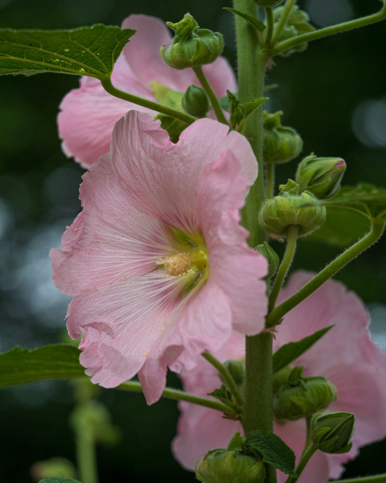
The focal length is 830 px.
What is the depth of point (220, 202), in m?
0.249
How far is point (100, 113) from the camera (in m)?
0.342
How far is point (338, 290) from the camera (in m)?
0.352
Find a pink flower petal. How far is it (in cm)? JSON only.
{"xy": [232, 243], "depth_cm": 24.1}
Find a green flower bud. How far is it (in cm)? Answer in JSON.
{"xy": [289, 212], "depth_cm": 26.7}
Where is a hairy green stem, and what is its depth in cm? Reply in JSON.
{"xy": [180, 397], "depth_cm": 30.9}
